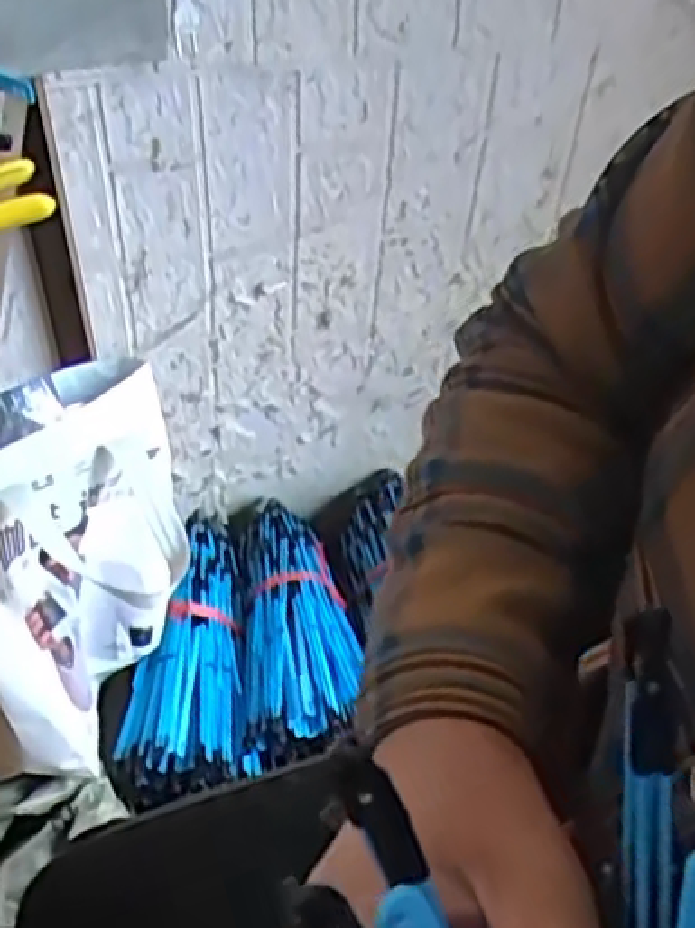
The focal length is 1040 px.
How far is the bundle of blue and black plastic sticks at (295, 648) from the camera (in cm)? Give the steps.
Edge pixels: (279, 502), (278, 767)
True size ≈ 26.6 cm
Size in the image = √((279 − 278)² + (767 − 502)²) = 265 px
Depth = focal length × true size / size in the image = 1040 × 26.6 / 265 = 104.4 cm
